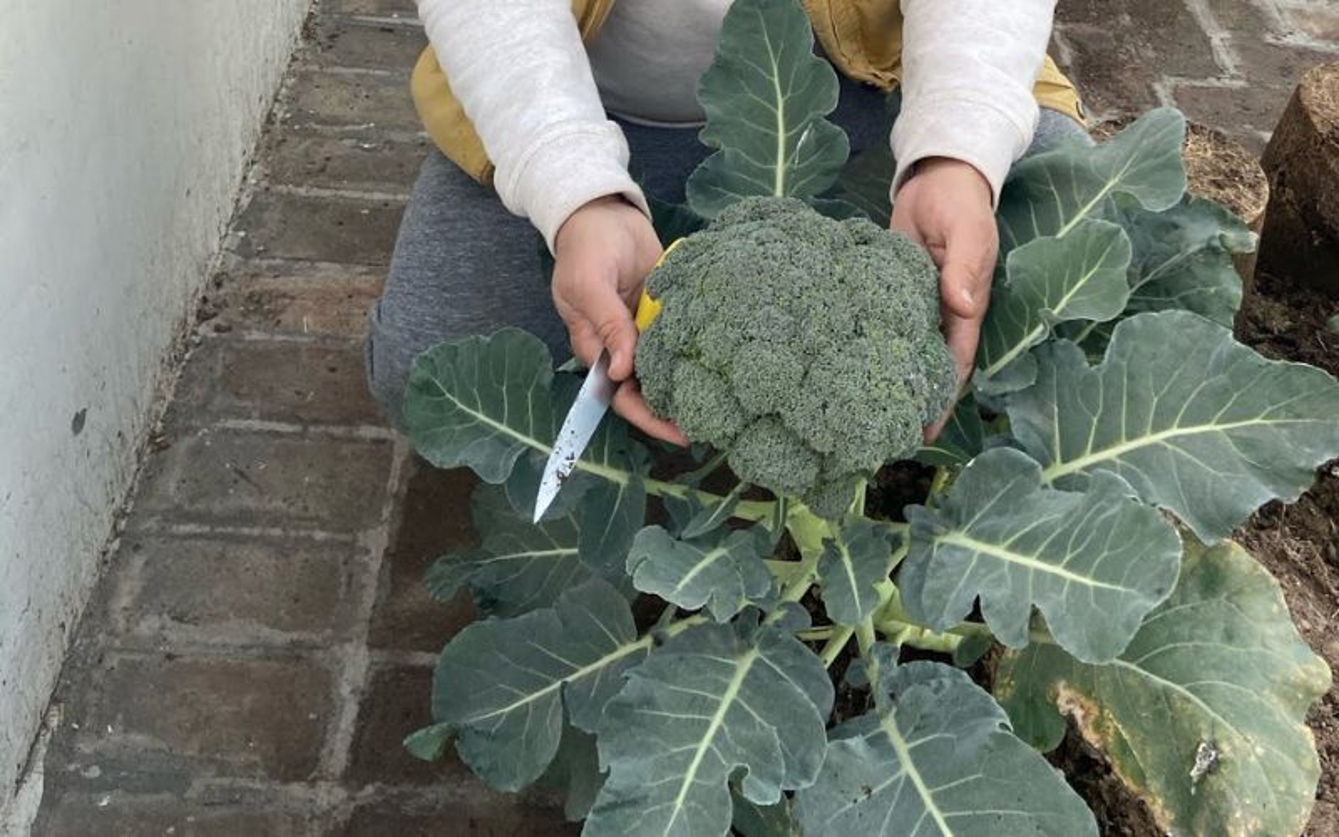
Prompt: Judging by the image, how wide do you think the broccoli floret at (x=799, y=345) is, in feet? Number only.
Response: 0.6

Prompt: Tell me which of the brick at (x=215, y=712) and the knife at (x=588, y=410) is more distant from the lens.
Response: brick

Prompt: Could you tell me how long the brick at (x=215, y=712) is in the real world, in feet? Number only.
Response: 0.6

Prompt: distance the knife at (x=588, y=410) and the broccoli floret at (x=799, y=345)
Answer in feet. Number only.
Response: 0.5

